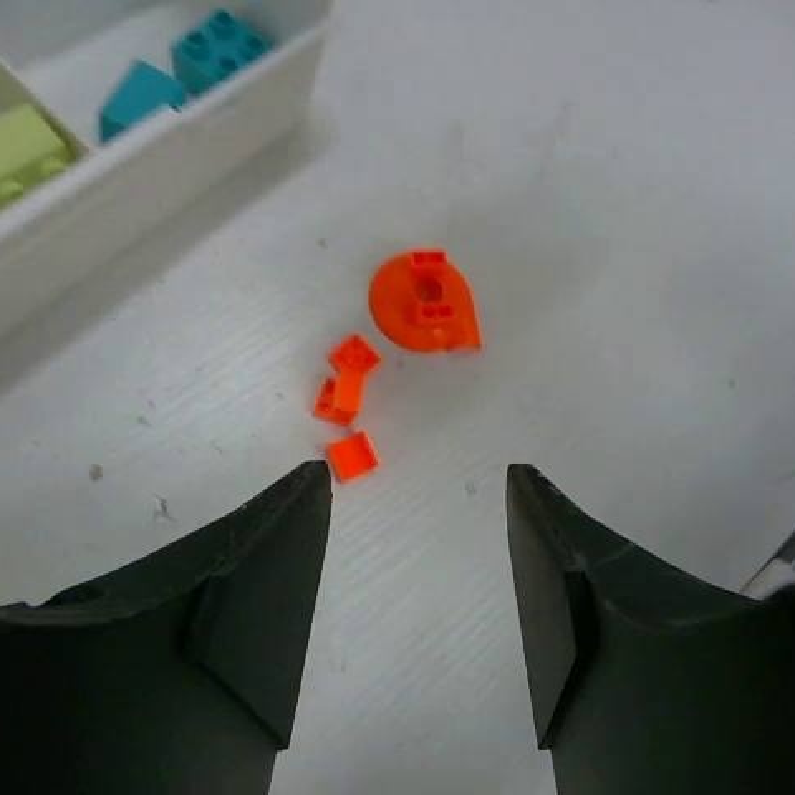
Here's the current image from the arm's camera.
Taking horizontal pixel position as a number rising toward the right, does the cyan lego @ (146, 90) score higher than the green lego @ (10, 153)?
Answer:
Yes
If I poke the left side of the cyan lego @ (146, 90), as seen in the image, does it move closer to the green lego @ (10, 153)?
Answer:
No
